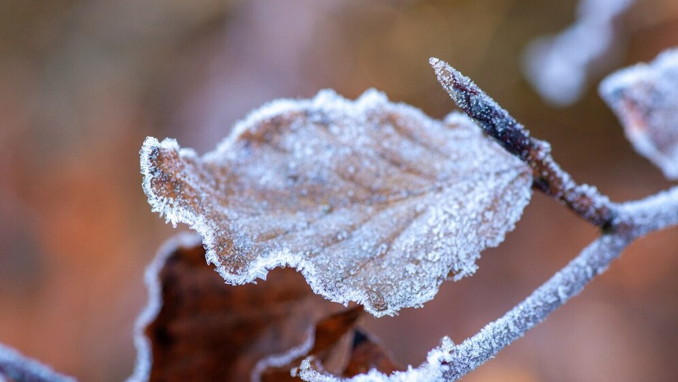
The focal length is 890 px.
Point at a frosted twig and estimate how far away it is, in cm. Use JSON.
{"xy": [524, 147], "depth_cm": 11.6}
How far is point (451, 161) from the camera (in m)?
0.13
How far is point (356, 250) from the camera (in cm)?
11.9
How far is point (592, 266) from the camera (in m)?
0.12
